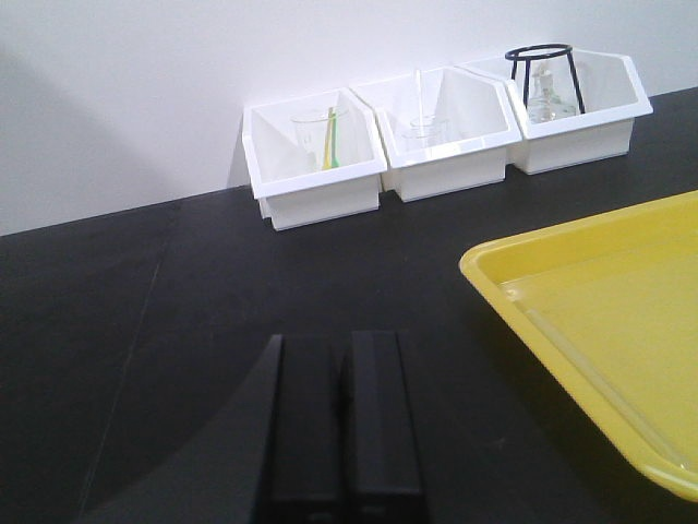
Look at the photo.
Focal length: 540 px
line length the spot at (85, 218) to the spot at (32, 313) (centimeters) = 27.9
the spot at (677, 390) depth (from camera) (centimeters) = 32.3
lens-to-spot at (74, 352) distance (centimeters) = 48.4
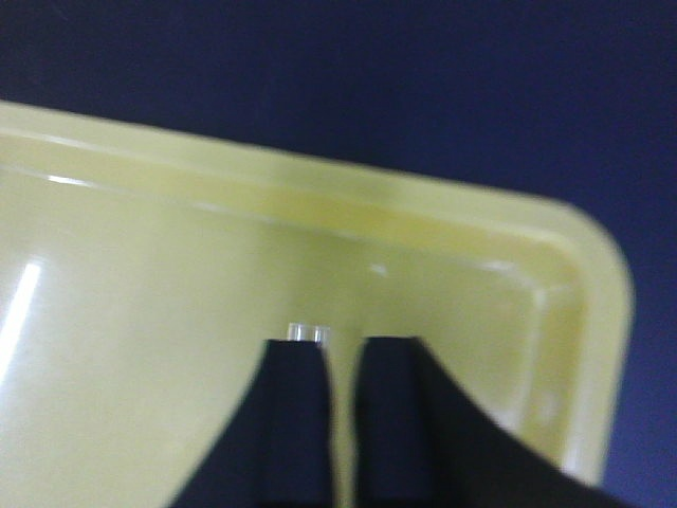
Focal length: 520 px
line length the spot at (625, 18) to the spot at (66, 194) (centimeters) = 29.7
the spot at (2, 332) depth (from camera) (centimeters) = 27.1
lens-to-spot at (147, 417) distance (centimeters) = 25.3
